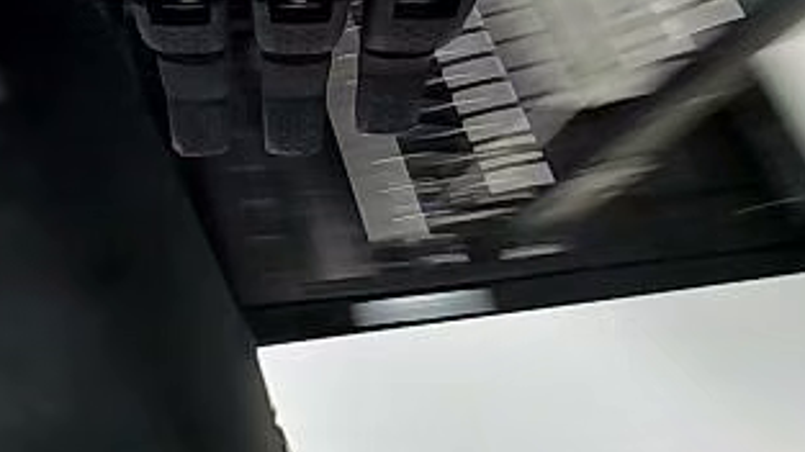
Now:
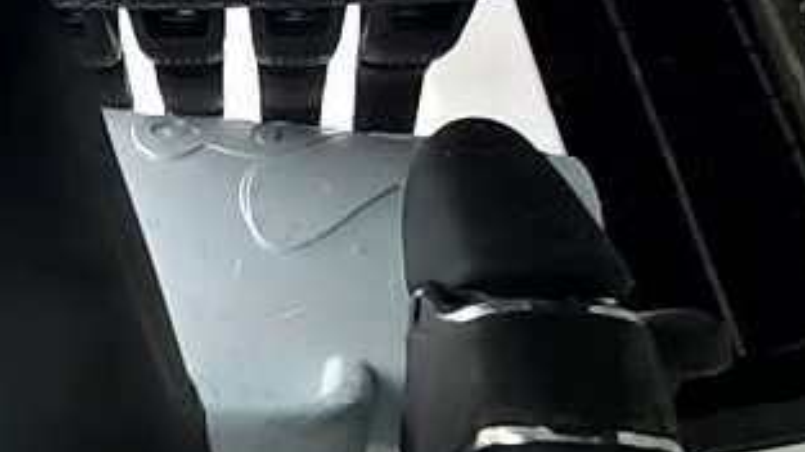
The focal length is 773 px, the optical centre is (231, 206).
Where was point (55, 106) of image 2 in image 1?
on the gripper
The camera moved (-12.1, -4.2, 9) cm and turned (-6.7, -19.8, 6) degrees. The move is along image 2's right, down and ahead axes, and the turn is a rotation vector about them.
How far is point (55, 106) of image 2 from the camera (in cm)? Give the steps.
Same point in image 1: it moves with the camera, so can't triangulate
Depth ≈ 5.4 cm
